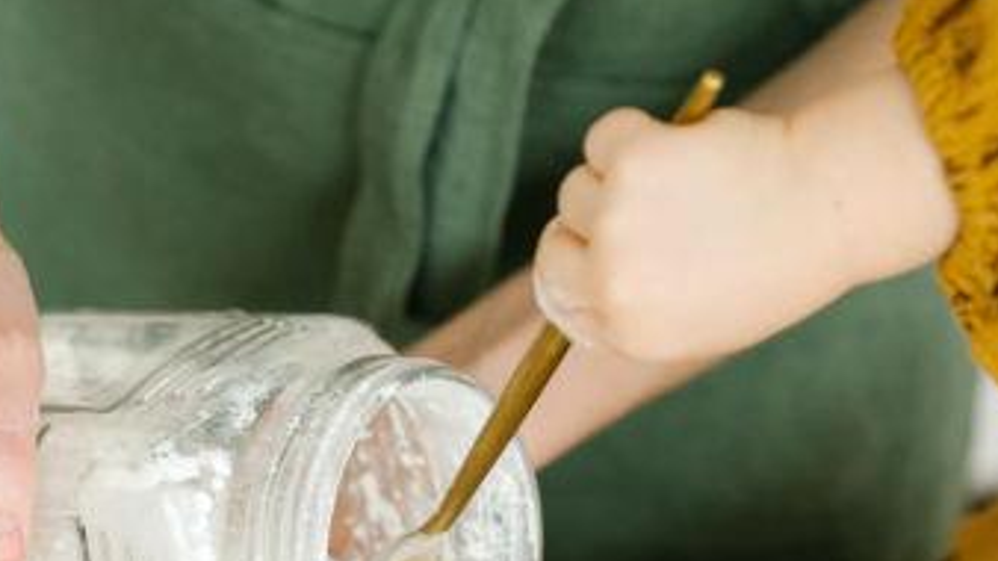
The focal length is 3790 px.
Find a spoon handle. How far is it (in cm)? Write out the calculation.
Location: (538, 367)
Opposite edges: (432, 532), (716, 78)
Apparent span = sqrt((716 - 432)^2 + (532 - 78)^2) = 536 px
Actual span ≈ 13.8 cm
Depth = focal length * actual span / apparent span = 3790 * 13.8 / 536 = 97.6 cm
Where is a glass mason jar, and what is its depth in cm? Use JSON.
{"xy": [252, 544], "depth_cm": 97.6}
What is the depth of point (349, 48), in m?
1.260
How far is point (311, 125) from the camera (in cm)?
128.5
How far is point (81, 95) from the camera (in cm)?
133.3
